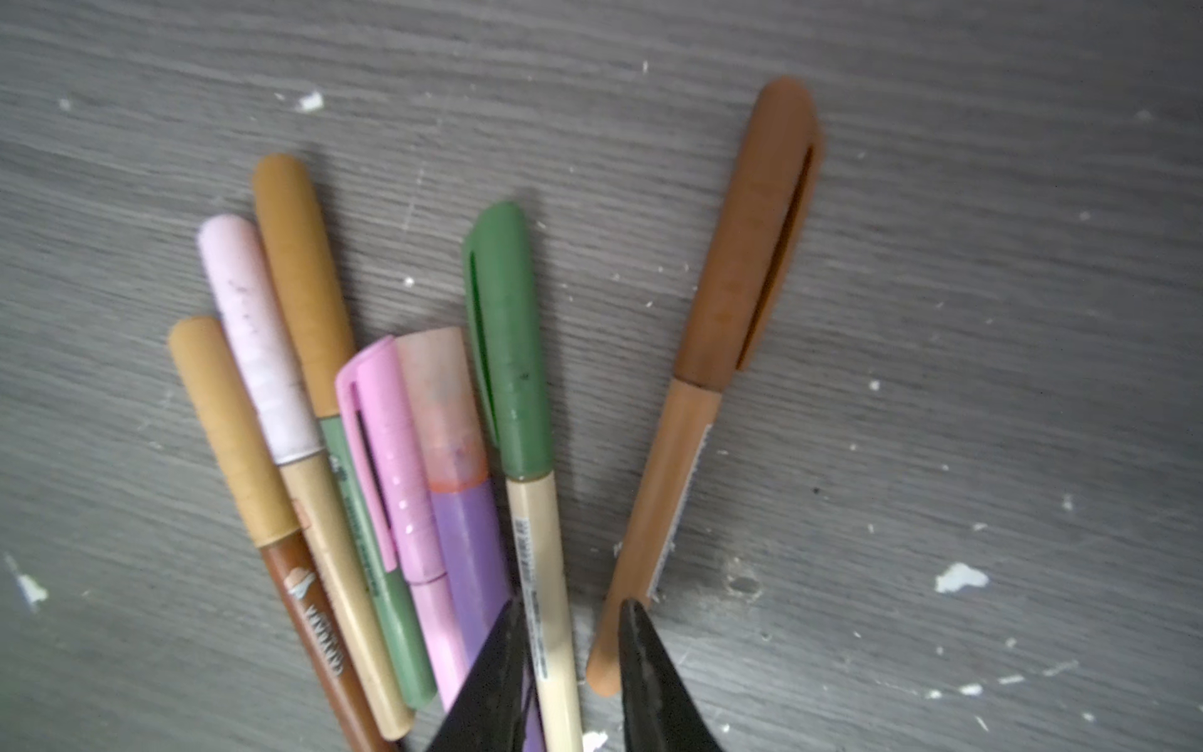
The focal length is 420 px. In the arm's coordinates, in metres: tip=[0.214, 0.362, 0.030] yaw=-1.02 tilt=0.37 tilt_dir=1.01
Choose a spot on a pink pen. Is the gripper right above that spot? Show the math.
Pink pen: at (369, 385)
Spot straight below the gripper: (596, 575)
Error right in the picture: about -0.050 m
Error up in the picture: about 0.048 m
Picture right, in the arm's axes = (cos(yaw), sin(yaw)) = (cos(-1.02), sin(-1.02)) = (0.523, -0.852)
Picture up, in the arm's axes = (-sin(yaw), cos(yaw)) = (0.852, 0.523)
Move = error right * picture right + error up * picture up = -0.050 * (0.523, -0.852) + 0.048 * (0.852, 0.523) = (0.015, 0.068) m
Goal = tip + move = (0.214, 0.362) + (0.015, 0.068) = (0.229, 0.430) m
Length of the move = sqrt(0.015^2 + 0.068^2) = 0.070 m
Lined up (within 0.02 m)? 0.070 >= 0.02, so no
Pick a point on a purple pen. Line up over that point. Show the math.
Purple pen: at (440, 395)
Spot straight below the gripper: (596, 575)
Error right in the picture: about -0.035 m
Error up in the picture: about 0.046 m
Picture right, in the arm's axes = (cos(yaw), sin(yaw)) = (cos(-1.02), sin(-1.02)) = (0.523, -0.852)
Picture up, in the arm's axes = (-sin(yaw), cos(yaw)) = (0.852, 0.523)
Move = error right * picture right + error up * picture up = -0.035 * (0.523, -0.852) + 0.046 * (0.852, 0.523) = (0.021, 0.054) m
Goal = tip + move = (0.214, 0.362) + (0.021, 0.054) = (0.235, 0.416) m
Length of the move = sqrt(0.021^2 + 0.054^2) = 0.058 m
Lined up to begin with (within 0.02 m)? 0.058 >= 0.02, so no
